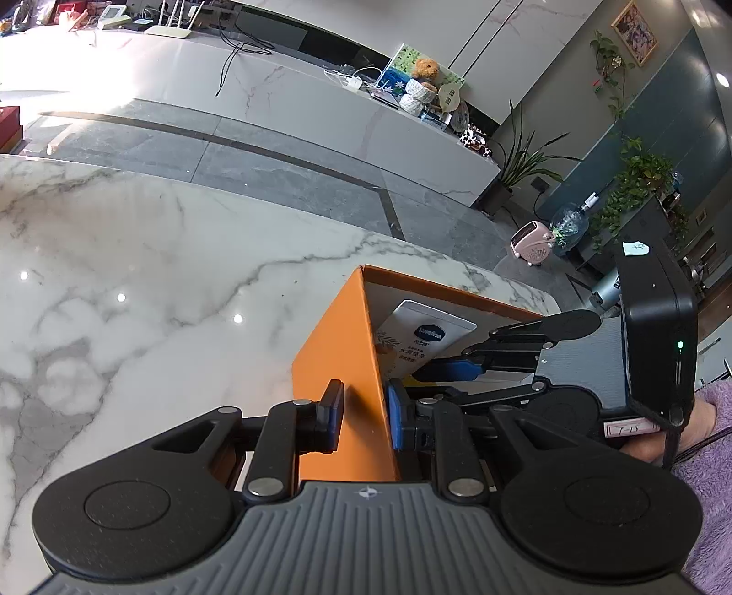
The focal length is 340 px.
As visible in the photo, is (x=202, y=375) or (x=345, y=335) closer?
(x=345, y=335)

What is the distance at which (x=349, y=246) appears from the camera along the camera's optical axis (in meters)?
0.393

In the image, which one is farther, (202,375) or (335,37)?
(335,37)

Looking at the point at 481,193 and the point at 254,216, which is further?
the point at 481,193

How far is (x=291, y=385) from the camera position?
0.250m

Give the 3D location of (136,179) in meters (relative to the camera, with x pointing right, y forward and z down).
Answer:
(-0.246, 0.286, -0.134)

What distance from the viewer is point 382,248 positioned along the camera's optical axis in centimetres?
42.2

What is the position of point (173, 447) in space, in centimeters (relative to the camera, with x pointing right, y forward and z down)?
(-5.0, 7.2, 3.6)

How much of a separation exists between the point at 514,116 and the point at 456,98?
1.418 ft

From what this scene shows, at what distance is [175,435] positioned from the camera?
0.075m

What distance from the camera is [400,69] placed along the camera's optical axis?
4.465ft

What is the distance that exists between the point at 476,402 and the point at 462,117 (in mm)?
1802

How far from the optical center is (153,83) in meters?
0.977

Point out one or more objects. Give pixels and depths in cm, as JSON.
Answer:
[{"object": "marble table", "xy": [136, 284], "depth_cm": 22.7}, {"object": "orange box", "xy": [338, 346], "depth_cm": 18.6}]

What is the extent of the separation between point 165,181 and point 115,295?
0.159 metres

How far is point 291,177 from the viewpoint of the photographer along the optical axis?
3.826ft

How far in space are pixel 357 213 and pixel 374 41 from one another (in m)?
0.898

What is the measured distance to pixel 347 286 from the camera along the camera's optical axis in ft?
0.624
